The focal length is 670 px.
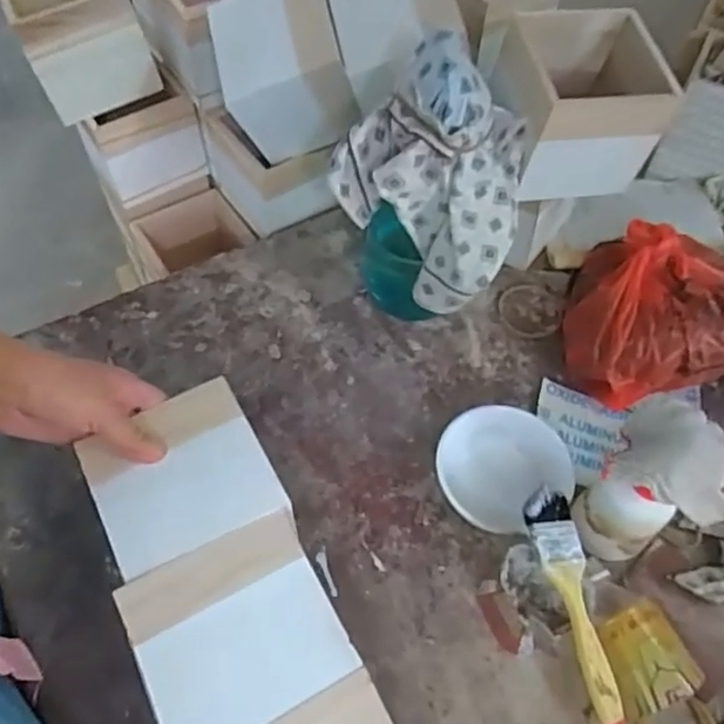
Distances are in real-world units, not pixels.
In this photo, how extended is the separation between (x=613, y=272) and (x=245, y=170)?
0.399m

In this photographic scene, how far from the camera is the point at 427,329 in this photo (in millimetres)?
703

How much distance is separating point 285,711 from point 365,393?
1.022 feet

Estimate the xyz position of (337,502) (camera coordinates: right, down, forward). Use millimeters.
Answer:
(-22, 126, 603)

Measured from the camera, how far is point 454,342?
2.284 feet

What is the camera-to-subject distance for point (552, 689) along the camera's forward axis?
0.528m

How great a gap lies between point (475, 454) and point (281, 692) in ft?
0.878

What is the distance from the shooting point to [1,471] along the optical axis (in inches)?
23.59

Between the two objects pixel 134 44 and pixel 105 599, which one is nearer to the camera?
pixel 105 599

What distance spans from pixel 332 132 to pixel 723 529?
0.517 meters

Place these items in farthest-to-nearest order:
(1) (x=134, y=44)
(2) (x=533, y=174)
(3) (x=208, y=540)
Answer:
(1) (x=134, y=44)
(2) (x=533, y=174)
(3) (x=208, y=540)

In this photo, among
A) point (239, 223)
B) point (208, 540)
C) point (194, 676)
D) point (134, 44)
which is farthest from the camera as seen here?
point (239, 223)

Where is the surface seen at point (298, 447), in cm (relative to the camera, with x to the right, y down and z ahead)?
(-6.0, 8.0, 63.0)

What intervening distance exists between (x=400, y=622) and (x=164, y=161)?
58.8 cm

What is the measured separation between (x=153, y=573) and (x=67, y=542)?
0.169m

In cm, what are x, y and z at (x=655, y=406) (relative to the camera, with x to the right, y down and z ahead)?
(20.7, 3.1, 47.7)

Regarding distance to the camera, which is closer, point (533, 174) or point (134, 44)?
point (533, 174)

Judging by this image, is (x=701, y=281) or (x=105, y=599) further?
(x=701, y=281)

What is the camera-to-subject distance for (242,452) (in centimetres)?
48.9

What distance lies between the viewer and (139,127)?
2.479ft

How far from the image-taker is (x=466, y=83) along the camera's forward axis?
48.3 cm

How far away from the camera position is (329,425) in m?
0.633

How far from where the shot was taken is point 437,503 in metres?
0.603
